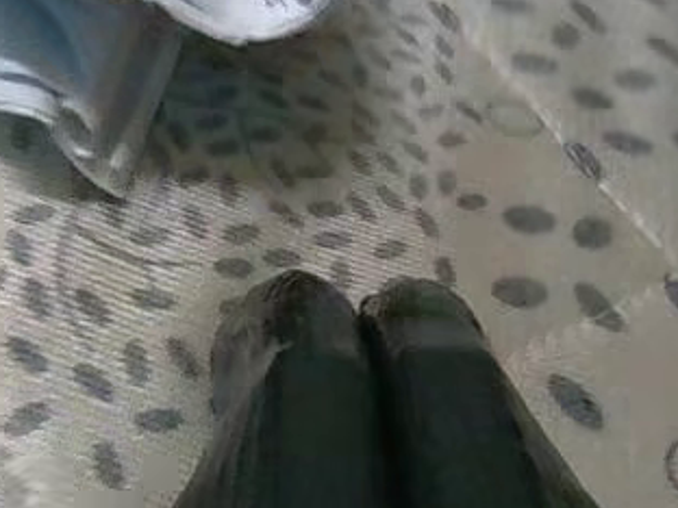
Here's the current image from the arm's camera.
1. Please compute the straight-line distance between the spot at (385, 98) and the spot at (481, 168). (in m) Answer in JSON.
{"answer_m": 0.020}
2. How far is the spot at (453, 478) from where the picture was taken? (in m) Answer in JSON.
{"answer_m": 0.063}
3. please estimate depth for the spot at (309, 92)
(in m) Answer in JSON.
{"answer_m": 0.143}
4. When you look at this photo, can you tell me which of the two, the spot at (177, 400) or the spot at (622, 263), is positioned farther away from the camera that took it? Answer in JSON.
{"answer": "spot at (622, 263)"}
